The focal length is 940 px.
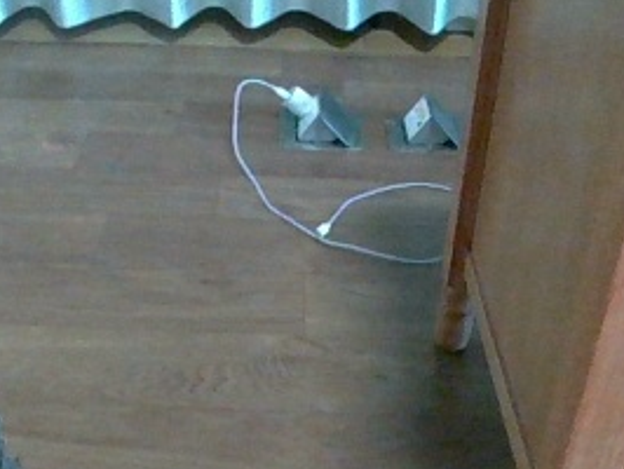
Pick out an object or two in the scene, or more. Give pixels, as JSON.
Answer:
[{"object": "white cord", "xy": [263, 198]}]

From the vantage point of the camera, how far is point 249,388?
91.5 cm

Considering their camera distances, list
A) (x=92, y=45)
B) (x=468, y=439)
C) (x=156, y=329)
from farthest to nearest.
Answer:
(x=92, y=45) > (x=156, y=329) > (x=468, y=439)

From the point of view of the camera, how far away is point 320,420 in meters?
0.878

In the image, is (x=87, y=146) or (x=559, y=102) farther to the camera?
(x=87, y=146)

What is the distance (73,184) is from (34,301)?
256 millimetres

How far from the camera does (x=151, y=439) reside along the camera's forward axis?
2.781ft

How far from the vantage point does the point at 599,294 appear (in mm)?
471

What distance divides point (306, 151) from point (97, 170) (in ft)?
0.965

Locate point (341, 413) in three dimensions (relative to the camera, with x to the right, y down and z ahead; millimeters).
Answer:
(28, 171, 889)

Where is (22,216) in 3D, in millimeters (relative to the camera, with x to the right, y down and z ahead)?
(-360, -21, 1155)

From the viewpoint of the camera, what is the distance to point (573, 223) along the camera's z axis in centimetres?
53.1

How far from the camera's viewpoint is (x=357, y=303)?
103.9cm

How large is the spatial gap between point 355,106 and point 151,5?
1.434 ft

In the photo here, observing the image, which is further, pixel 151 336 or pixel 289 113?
pixel 289 113

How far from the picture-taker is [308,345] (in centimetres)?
97.2

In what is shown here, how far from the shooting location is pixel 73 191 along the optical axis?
1211 millimetres

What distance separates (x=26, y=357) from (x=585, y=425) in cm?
61.2
